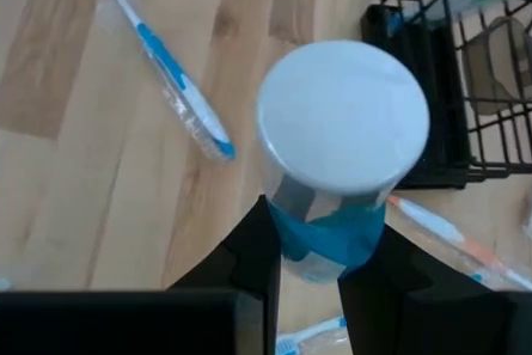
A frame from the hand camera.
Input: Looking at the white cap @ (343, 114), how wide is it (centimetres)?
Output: 2.4 centimetres
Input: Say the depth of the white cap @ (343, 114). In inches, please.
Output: 2.1 inches
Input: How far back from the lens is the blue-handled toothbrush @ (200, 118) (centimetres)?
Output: 27.9 centimetres
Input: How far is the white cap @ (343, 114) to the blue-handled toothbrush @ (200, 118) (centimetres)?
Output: 23.5 centimetres
